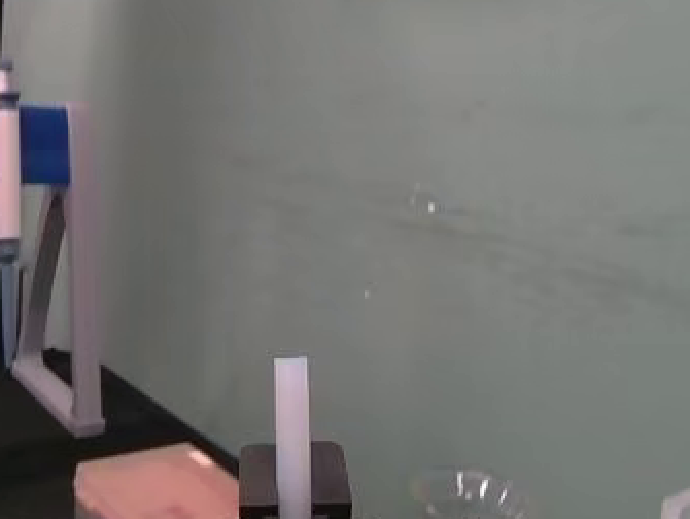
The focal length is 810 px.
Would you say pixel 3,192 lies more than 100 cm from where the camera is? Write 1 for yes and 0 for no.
0

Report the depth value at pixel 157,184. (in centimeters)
130.1

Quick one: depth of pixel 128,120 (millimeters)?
1368

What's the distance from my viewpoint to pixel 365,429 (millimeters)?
963

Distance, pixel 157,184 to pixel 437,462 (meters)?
0.667

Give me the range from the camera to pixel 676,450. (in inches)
27.3

